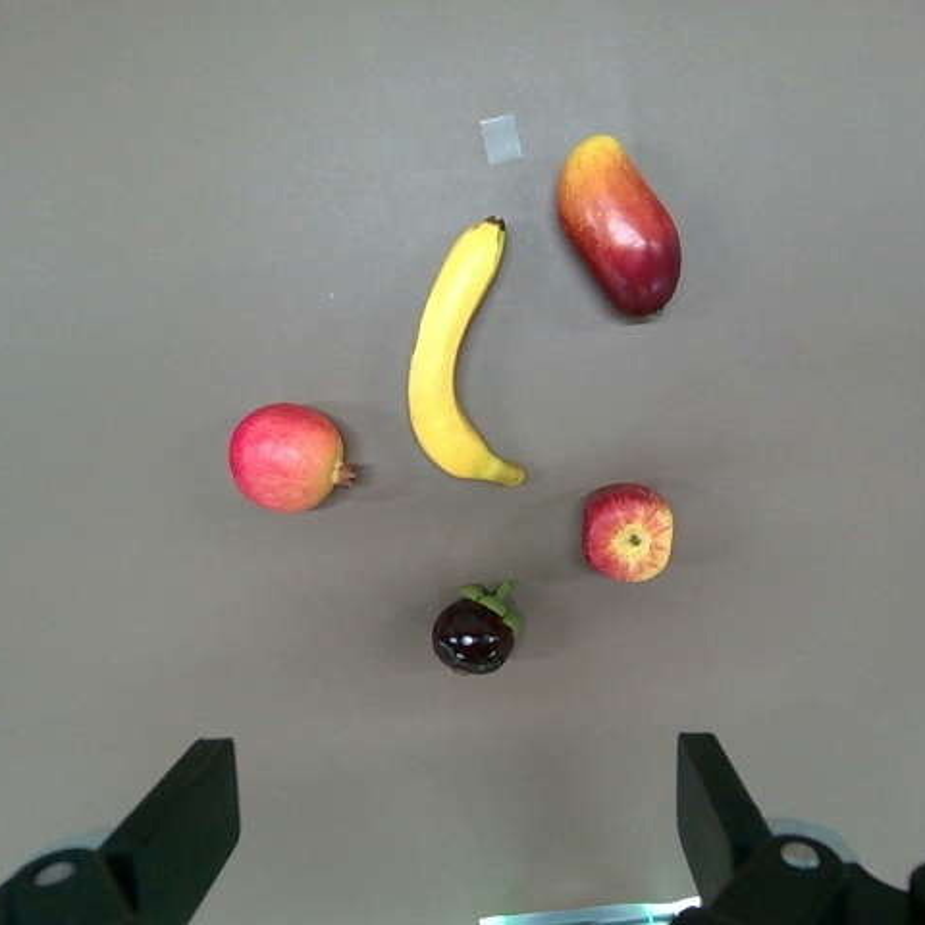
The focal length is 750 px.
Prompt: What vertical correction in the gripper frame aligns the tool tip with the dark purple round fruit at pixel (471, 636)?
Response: 9.1 cm down

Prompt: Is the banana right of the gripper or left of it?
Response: Left

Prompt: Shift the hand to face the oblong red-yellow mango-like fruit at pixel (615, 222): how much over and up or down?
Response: 7.8 cm right; 19.3 cm up

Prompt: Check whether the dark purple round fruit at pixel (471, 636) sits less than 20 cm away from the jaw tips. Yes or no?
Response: No

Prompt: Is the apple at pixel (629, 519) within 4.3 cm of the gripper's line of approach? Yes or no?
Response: No

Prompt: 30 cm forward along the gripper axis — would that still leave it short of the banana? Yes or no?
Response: Yes

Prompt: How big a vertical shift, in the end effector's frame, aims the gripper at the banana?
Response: 5.3 cm up

